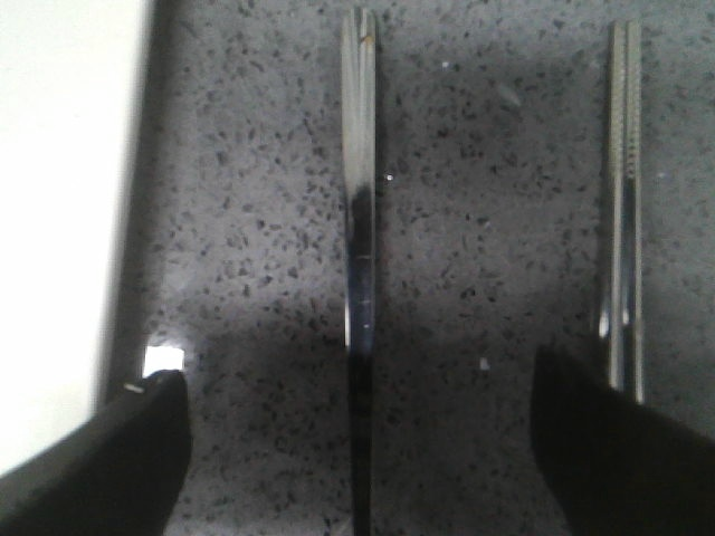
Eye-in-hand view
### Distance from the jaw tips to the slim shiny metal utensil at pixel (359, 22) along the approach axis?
approx. 5.2 cm

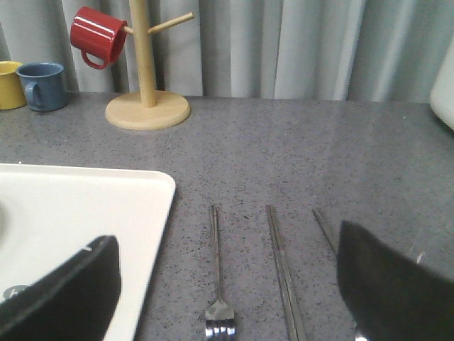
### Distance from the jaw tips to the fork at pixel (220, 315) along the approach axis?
approx. 13.1 cm

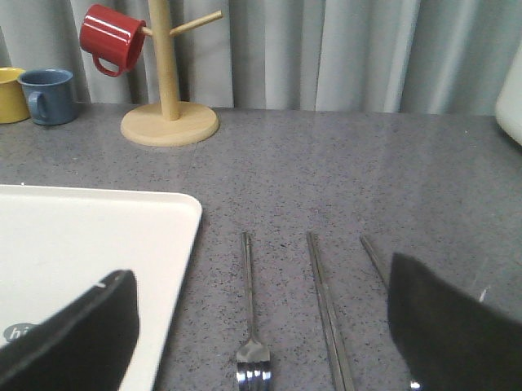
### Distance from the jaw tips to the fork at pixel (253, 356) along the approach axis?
approx. 13.6 cm

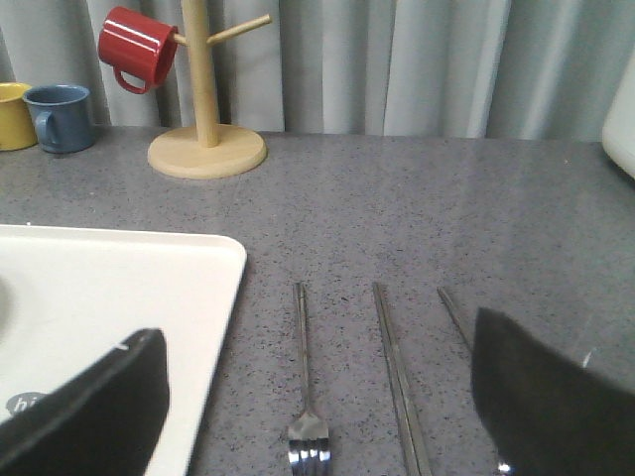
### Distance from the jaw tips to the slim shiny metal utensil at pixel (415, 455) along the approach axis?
approx. 12.7 cm

